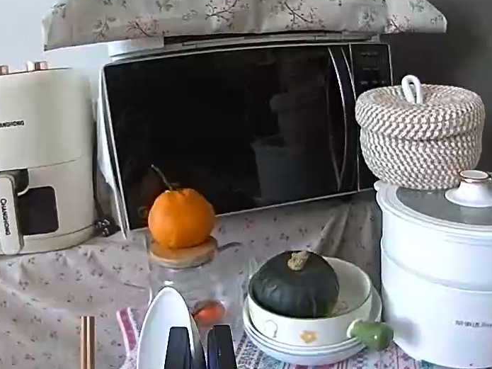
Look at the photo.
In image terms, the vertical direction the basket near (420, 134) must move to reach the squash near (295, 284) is down.
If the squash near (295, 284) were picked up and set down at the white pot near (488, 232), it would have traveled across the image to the right.
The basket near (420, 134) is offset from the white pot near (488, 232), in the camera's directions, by 1.2 in to the left, 4.1 in up and 3.0 in forward.
